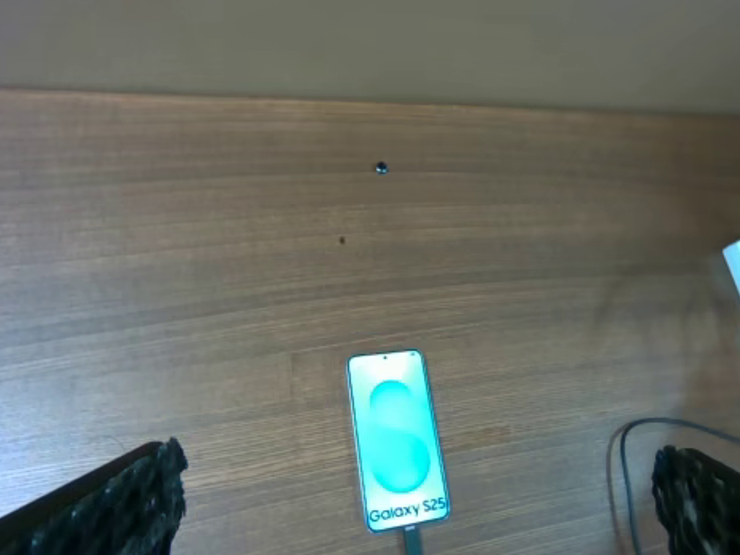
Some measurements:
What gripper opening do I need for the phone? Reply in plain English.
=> About 0.071 metres.
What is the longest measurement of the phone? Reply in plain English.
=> Around 0.142 metres long.
